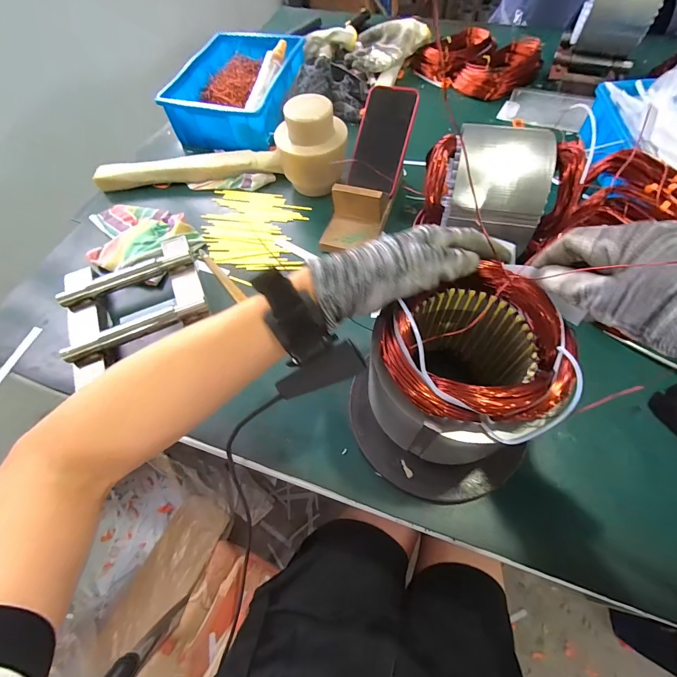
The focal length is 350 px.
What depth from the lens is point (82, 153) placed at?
118.6cm

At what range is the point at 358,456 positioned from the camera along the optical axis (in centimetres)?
38.7

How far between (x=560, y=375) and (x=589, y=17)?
2.527 ft

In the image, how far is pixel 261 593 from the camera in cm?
48.3

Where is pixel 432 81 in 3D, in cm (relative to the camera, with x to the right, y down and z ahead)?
(19.8, -54.4, 73.9)

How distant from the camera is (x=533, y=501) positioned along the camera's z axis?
361 millimetres

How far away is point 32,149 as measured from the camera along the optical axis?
1042mm

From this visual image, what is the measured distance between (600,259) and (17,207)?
1.45m

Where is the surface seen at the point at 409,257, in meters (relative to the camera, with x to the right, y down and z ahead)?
(0.050, -0.058, 0.248)

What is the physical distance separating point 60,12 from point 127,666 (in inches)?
60.31

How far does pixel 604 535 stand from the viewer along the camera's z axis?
343 millimetres

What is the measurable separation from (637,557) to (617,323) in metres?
0.27

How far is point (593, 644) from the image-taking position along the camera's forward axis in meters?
0.83

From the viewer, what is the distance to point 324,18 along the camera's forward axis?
911 mm

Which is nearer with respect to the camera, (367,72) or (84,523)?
(84,523)

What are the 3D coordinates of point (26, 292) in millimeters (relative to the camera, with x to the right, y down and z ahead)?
(-470, -69, 526)

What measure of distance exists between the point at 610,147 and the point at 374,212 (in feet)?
1.17

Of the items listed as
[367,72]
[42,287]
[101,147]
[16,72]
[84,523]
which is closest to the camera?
[84,523]

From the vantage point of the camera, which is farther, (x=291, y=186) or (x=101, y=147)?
(x=101, y=147)

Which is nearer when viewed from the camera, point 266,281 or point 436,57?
point 266,281

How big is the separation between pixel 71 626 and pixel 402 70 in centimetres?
129.7

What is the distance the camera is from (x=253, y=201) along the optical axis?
597 mm

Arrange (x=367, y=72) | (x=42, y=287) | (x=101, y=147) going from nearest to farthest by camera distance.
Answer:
1. (x=42, y=287)
2. (x=367, y=72)
3. (x=101, y=147)
